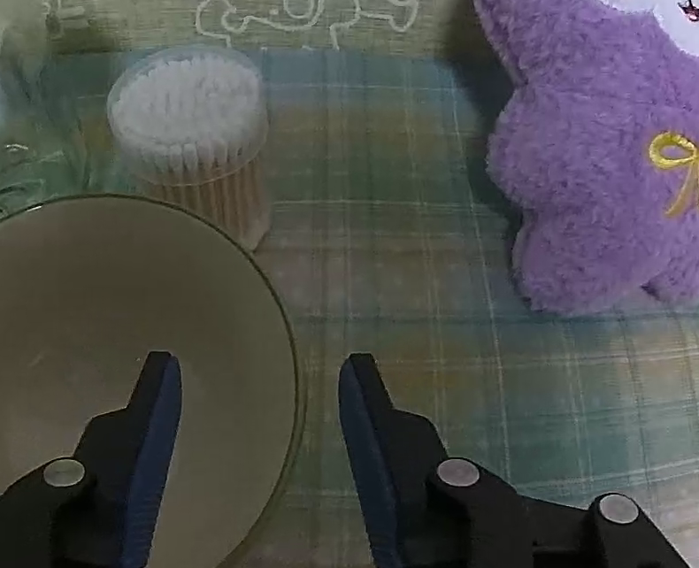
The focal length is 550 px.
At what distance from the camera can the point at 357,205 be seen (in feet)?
0.80

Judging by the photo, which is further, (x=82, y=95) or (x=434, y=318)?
(x=82, y=95)

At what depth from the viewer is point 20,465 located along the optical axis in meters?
0.14

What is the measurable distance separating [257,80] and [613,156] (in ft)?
0.42

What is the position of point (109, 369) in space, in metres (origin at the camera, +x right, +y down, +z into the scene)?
(-0.075, 0.028, 0.159)

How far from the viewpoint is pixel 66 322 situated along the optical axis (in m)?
0.16

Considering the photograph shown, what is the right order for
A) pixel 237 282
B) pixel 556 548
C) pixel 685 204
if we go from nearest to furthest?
pixel 556 548 < pixel 237 282 < pixel 685 204

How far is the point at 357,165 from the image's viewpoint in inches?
10.06

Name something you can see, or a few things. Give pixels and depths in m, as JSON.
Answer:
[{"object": "purple plush", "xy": [626, 103], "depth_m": 0.166}]

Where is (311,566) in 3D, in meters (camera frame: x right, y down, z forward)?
(-0.009, 0.095, 0.165)

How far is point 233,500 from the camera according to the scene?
11.7 centimetres

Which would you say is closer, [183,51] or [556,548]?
[556,548]

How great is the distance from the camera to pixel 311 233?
23.4 centimetres

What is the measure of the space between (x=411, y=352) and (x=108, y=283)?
11.4cm

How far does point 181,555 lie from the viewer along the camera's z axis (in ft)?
0.36

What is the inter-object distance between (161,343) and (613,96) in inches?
6.77

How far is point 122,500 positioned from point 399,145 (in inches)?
8.89

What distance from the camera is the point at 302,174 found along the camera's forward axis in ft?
0.82
